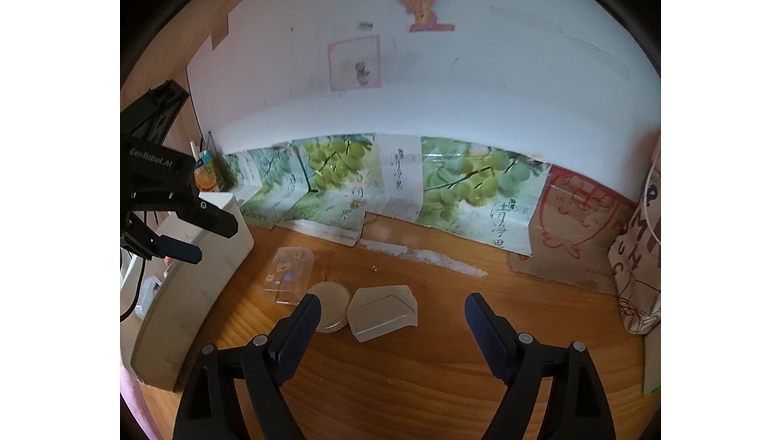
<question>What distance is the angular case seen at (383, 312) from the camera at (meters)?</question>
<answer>approximately 0.165 m</answer>
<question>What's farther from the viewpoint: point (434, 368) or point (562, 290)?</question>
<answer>point (562, 290)</answer>
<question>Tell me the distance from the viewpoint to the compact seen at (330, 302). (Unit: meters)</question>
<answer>approximately 0.185 m</answer>
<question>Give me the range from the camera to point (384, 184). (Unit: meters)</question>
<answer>approximately 0.296 m</answer>
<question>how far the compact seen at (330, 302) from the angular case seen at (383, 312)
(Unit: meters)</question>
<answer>approximately 0.055 m</answer>
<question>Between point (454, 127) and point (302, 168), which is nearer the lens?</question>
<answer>point (454, 127)</answer>
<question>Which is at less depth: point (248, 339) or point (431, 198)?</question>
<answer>point (248, 339)</answer>
